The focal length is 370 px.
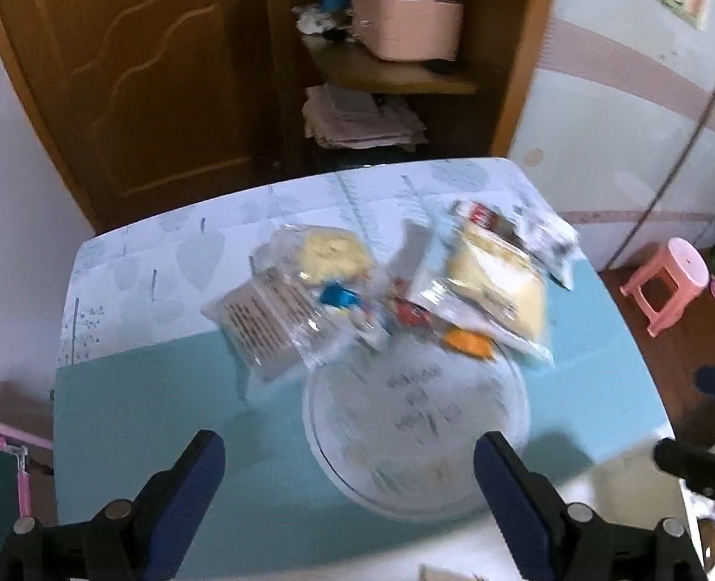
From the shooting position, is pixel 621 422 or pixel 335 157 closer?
pixel 621 422

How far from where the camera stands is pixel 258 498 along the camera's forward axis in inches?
9.95

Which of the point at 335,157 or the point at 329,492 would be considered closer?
the point at 329,492

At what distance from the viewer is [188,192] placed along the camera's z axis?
1.295 meters

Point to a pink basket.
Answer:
(406, 19)

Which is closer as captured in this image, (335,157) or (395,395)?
(395,395)

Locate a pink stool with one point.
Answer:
[667, 280]

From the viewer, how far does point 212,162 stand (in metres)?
1.231

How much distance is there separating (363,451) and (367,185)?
12.84 inches

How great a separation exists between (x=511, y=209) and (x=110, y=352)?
515mm

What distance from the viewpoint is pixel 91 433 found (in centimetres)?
27.1

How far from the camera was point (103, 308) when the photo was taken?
35.2cm

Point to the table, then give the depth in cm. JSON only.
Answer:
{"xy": [157, 402], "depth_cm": 29.5}

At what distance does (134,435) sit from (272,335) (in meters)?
0.168

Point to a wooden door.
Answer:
(138, 55)

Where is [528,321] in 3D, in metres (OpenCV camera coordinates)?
(0.160, 0.025, 0.316)

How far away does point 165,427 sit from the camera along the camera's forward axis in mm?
282

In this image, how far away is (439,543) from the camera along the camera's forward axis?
0.232 metres

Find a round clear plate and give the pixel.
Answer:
[416, 430]

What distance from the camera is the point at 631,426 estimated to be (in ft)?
0.940

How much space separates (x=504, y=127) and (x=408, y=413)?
590mm

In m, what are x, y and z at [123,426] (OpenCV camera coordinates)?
(-0.224, 0.122, 0.279)
